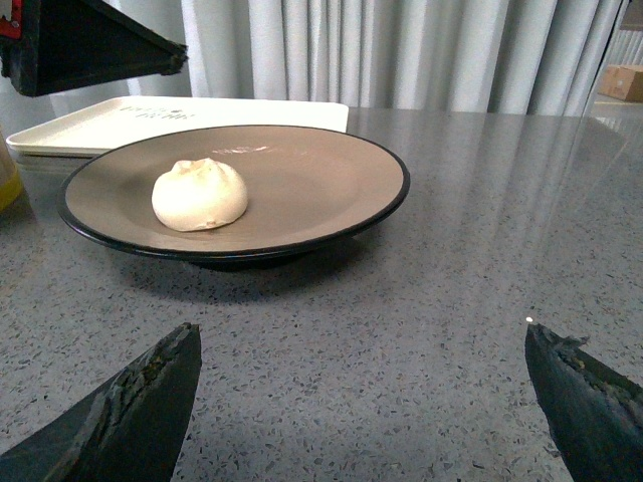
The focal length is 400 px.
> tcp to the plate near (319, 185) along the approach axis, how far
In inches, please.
8.4 in in the pointing direction.
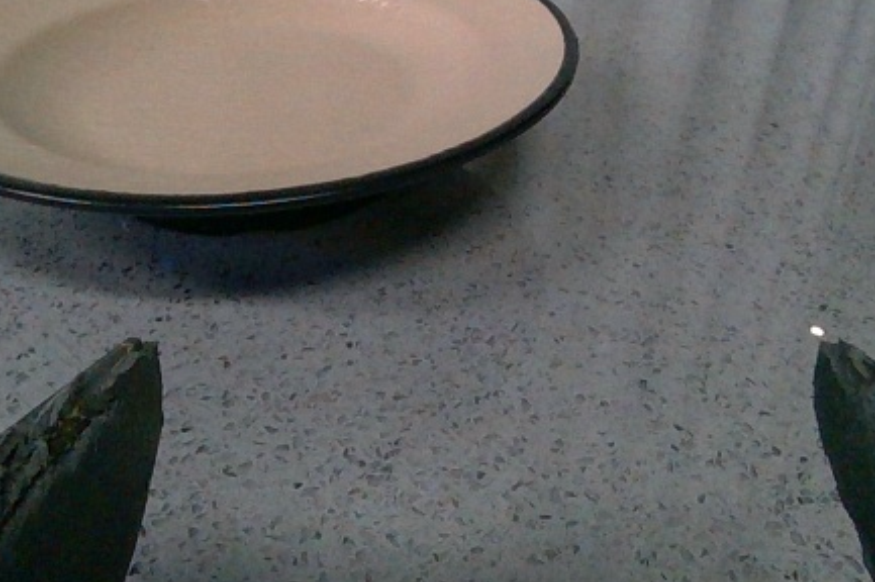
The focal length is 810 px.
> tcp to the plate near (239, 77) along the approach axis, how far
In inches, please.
8.3 in in the pointing direction.
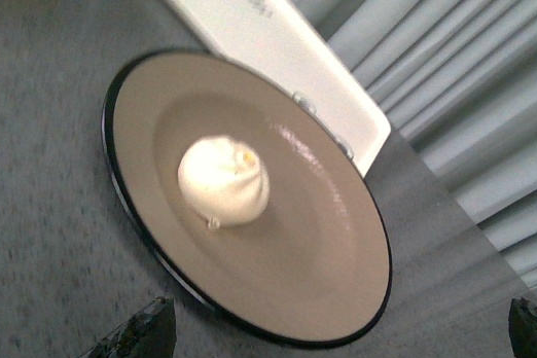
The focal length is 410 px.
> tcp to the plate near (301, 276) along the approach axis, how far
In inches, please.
5.5 in in the pointing direction.
